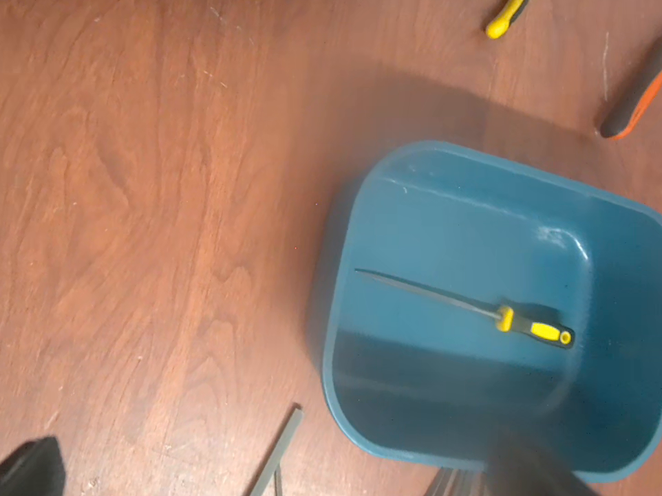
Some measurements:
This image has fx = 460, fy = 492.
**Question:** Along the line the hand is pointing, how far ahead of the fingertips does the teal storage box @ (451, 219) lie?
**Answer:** Projected onto the approach axis, the distance from the fingertips to the teal storage box @ (451, 219) comes to 0.224 m.

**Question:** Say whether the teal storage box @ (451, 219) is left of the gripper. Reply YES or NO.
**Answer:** NO.

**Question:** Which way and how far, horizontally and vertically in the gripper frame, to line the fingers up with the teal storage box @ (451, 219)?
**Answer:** The alignment correction needed for the teal storage box @ (451, 219) in the tool frame is 0.124 m right and 0.079 m down.

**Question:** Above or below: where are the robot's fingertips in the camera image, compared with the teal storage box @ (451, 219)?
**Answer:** The robot's fingertips appear below the teal storage box @ (451, 219) in the camera image.

